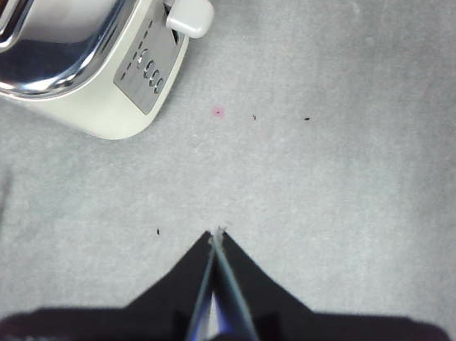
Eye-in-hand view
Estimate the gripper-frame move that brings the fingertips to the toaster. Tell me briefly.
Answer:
7.0 centimeters to the left, 6.1 centimeters up and 8.1 centimeters forward from the fingertips.
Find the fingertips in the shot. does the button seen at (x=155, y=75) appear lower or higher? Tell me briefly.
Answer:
In the shot, the button seen at (x=155, y=75) appears higher than the fingertips.
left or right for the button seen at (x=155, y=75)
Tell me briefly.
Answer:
Confirmed: left.
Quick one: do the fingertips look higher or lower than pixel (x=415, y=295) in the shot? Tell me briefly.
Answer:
The fingertips are higher in the shot.
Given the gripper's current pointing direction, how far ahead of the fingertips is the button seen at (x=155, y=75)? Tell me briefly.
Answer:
17.4 centimeters ahead.
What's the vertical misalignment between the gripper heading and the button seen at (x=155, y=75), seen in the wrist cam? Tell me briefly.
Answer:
It's 3.5 centimeters up.
